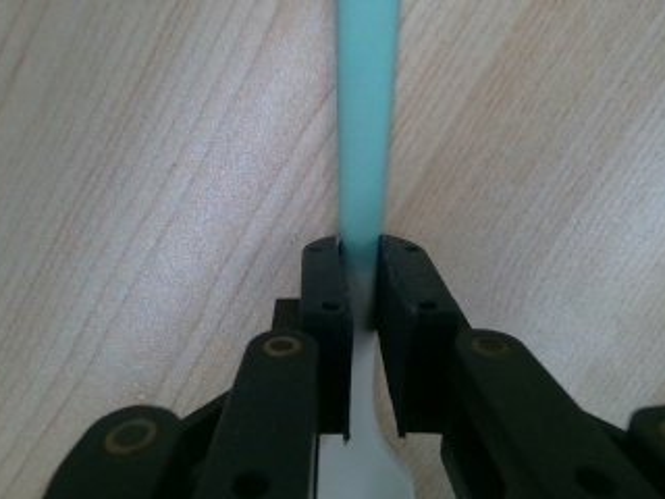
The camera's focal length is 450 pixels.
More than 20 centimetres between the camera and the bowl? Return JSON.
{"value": null}

What's the length of the vector from the spot at <406, 398> to the spot at <131, 142> in cm? Return JSON.
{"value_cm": 8.6}

Find the teal handle. Give the pixel, then the depth in cm. Return JSON.
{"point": [366, 125], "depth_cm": 8.7}

How far from the camera would you say the spot at <518, 123> is in cm? Return JSON.
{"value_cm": 10.8}

